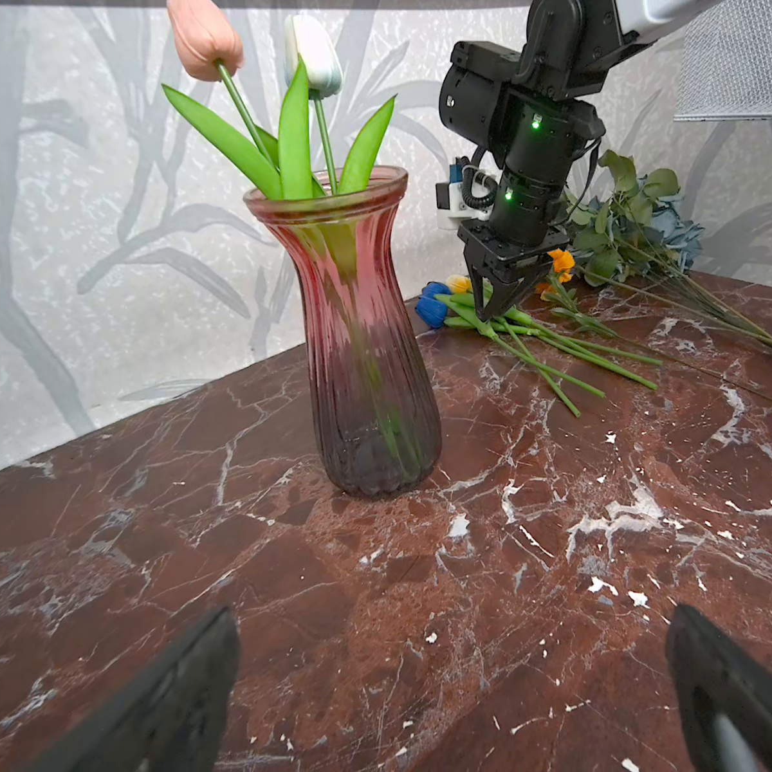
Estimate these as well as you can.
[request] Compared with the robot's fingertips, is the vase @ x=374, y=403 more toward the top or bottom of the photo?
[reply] Top.
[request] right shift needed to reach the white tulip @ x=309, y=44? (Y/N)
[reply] N.
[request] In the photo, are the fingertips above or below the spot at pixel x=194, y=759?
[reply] Above.
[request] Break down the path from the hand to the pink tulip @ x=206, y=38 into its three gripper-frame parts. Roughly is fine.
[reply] Left 5 inches / up 6 inches / forward 9 inches.
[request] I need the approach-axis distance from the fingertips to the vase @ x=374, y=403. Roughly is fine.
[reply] 8 inches.
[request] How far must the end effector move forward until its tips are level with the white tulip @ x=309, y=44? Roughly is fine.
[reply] 11 inches.
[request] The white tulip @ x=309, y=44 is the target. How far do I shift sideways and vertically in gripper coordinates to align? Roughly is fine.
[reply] Left 3 inches / up 6 inches.
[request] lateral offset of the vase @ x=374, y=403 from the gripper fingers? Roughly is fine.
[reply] Left 2 inches.
